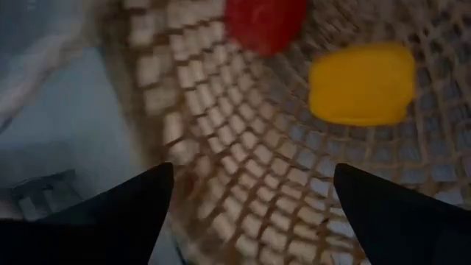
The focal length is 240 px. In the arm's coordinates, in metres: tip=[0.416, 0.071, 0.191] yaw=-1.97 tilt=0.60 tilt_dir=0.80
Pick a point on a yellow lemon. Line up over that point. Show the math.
Yellow lemon: pixel (362, 77)
Where the gripper would land: (338, 130)
Gap right in the image: about 0.027 m
Gap up in the image: about 0.053 m
Image right, in the arm's axes = (cos(yaw), sin(yaw)) = (cos(-1.97), sin(-1.97)) = (-0.389, -0.921)
Image up, in the arm's axes = (-sin(yaw), cos(yaw)) = (0.921, -0.389)
Move = gap right * image right + gap up * image up = 0.027 * (-0.389, -0.921) + 0.053 * (0.921, -0.389) = (0.038, -0.045) m
Goal = tip + move = (0.416, 0.071) + (0.038, -0.045) = (0.454, 0.026) m
Distance to move = sqrt(0.038^2 + (-0.045)^2) = 0.059 m
Lined up before moving (within 0.02 m)? 0.059 >= 0.02, so no
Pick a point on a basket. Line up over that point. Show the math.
Basket: pixel (247, 94)
Where the gripper would land: (338, 130)
Gap right in the image: about -0.107 m
Gap up in the image: about 0.042 m
Image right, in the arm's axes = (cos(yaw), sin(yaw)) = (cos(-1.97), sin(-1.97)) = (-0.389, -0.921)
Image up, in the arm's axes = (-sin(yaw), cos(yaw)) = (0.921, -0.389)
Move = gap right * image right + gap up * image up = -0.107 * (-0.389, -0.921) + 0.042 * (0.921, -0.389) = (0.080, 0.082) m
Goal = tip + move = (0.416, 0.071) + (0.080, 0.082) = (0.496, 0.153) m
Distance to move = sqrt(0.080^2 + 0.082^2) = 0.115 m
Lined up before moving (within 0.02 m)? 0.115 >= 0.02, so no
